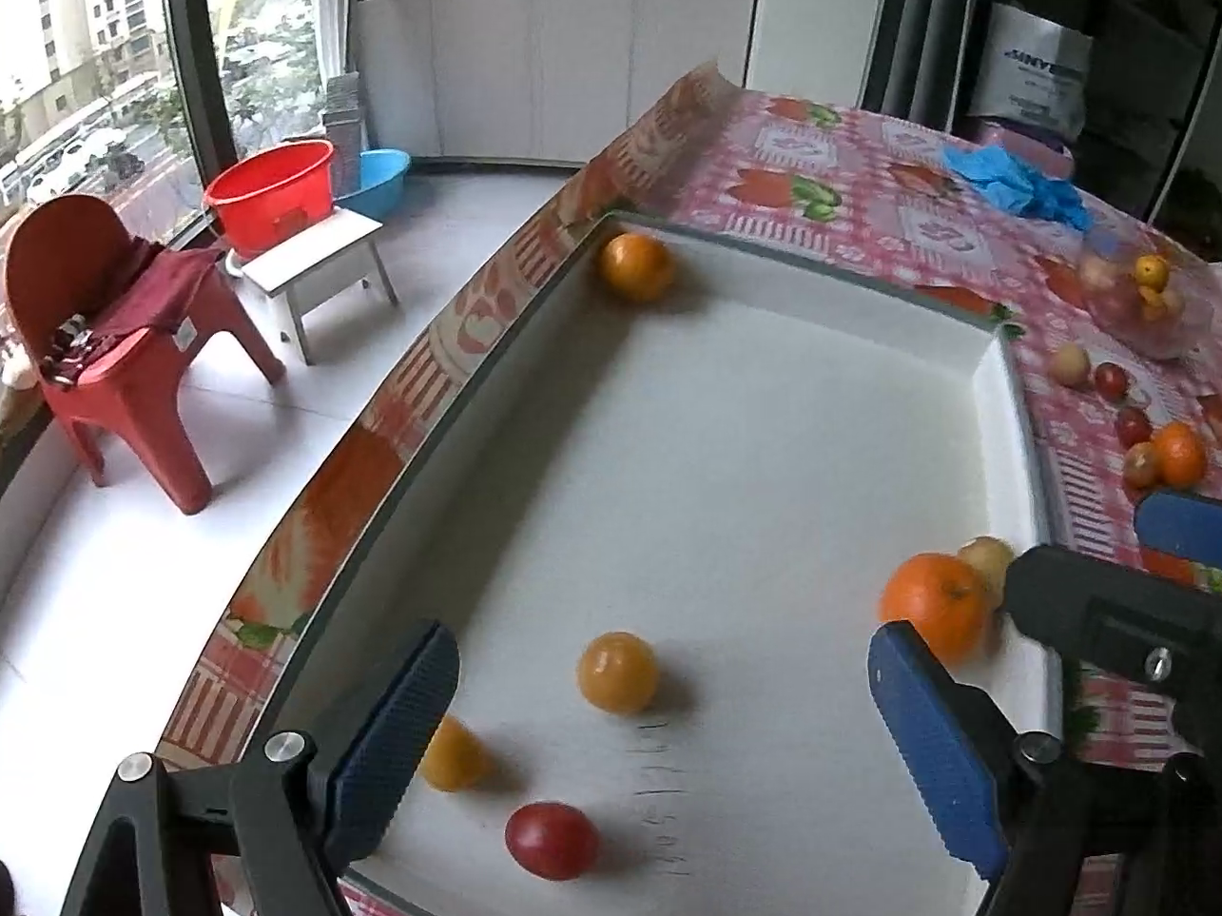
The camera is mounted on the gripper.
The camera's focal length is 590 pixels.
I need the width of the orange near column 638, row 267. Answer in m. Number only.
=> 0.039
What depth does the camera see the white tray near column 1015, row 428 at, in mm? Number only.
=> 217
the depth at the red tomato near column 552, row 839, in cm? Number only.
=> 12.1
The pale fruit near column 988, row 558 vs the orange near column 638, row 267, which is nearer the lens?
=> pale fruit
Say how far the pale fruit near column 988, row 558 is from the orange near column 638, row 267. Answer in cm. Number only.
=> 19.6
